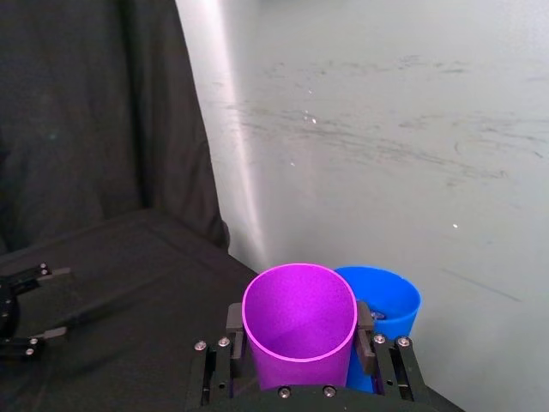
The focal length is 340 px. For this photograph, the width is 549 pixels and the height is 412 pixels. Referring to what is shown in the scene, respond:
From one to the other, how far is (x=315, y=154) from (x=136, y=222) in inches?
17.23

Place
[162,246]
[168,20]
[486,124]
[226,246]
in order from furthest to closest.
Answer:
[226,246] → [168,20] → [162,246] → [486,124]

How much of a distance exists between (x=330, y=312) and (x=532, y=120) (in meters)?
0.42

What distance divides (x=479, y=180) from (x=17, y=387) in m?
0.66

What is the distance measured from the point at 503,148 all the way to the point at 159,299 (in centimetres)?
53.7

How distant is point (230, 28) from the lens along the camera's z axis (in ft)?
2.80

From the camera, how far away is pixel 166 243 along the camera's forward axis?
0.68 m

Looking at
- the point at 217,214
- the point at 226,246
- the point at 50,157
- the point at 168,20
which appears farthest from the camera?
the point at 226,246

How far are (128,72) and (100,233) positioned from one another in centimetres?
36.9

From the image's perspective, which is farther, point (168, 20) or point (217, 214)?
point (217, 214)

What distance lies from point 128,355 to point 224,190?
0.74m

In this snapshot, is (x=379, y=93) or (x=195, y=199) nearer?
(x=379, y=93)

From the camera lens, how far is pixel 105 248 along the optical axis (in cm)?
67.6

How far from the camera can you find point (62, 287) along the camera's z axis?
566mm

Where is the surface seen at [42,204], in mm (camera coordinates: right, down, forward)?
(-503, -4, 728)

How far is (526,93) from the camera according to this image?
1.360ft

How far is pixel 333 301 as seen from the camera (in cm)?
16.8

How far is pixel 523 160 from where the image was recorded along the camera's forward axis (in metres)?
0.44

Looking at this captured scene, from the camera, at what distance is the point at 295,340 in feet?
0.60

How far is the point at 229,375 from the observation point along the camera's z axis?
13.0 centimetres

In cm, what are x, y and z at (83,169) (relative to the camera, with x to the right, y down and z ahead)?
(-42.6, -8.3, 75.2)

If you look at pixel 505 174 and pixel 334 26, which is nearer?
pixel 505 174

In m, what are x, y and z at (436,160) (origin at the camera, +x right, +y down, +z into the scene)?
(0.259, -0.073, 0.536)
